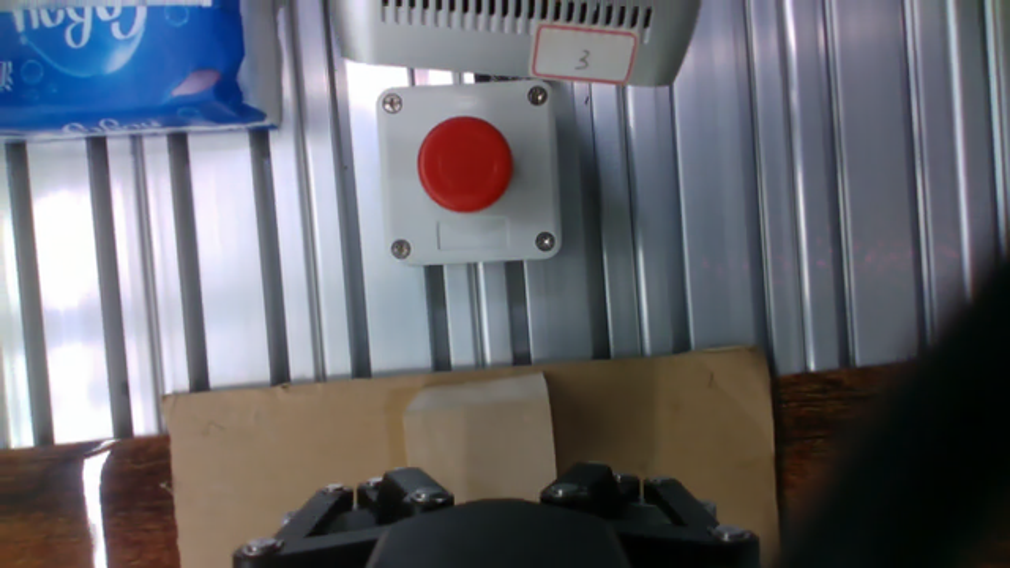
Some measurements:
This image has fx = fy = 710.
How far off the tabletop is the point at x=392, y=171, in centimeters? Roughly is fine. Its height is 7 centimetres.
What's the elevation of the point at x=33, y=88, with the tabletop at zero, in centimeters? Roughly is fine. Its height is 5 centimetres.
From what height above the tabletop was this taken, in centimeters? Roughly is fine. It's 35 centimetres up.
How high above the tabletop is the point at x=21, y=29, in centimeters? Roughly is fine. It's 5 centimetres up.
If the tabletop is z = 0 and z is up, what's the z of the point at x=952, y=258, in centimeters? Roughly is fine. It's 0 centimetres up.
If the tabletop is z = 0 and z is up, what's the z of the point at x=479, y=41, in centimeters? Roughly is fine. It's 18 centimetres up.
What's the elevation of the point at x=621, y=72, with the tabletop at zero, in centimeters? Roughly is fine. Its height is 18 centimetres.
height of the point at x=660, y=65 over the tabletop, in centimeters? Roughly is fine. It's 18 centimetres up.
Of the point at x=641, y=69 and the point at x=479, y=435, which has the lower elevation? The point at x=479, y=435 is lower.
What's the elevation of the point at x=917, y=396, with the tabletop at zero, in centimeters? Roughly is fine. It's 0 centimetres up.
